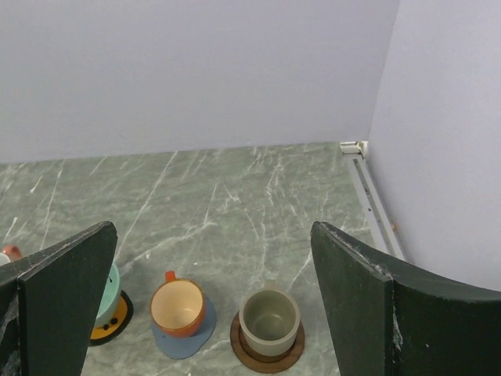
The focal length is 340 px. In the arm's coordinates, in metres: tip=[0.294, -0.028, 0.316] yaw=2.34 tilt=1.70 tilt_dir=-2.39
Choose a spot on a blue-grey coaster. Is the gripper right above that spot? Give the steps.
Blue-grey coaster: pixel (177, 348)
Where the gripper would land: below the picture
Offset right in the picture ≈ -0.081 m
Offset up in the picture ≈ 0.073 m
Picture right, in the arm's axes = (cos(yaw), sin(yaw)) = (cos(2.34), sin(2.34)) = (-0.696, 0.718)
Picture up, in the arm's axes = (-sin(yaw), cos(yaw)) = (-0.718, -0.696)
Move = offset right · picture right + offset up · picture up = -0.081 · (-0.696, 0.718) + 0.073 · (-0.718, -0.696) = (0.004, -0.109) m
New position = tip + move = (0.294, -0.028) + (0.004, -0.109) = (0.298, -0.137) m
Length of the move = √(0.004² + (-0.109)²) = 0.109 m
Lined up (within 0.02 m)? 0.109 ≥ 0.02, so no
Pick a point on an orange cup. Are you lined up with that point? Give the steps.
Orange cup: pixel (177, 299)
Where the gripper would land: below the picture
Offset right in the picture ≈ -0.075 m
Offset up in the picture ≈ 0.107 m
Picture right, in the arm's axes = (cos(yaw), sin(yaw)) = (cos(2.34), sin(2.34)) = (-0.696, 0.718)
Picture up, in the arm's axes = (-sin(yaw), cos(yaw)) = (-0.718, -0.696)
Move = offset right · picture right + offset up · picture up = -0.075 · (-0.696, 0.718) + 0.107 · (-0.718, -0.696) = (-0.025, -0.128) m
New position = tip + move = (0.294, -0.028) + (-0.025, -0.128) = (0.269, -0.156) m
Length of the move = √((-0.025)² + (-0.128)²) = 0.130 m
Lined up (within 0.02 m)? 0.130 ≥ 0.02, so no
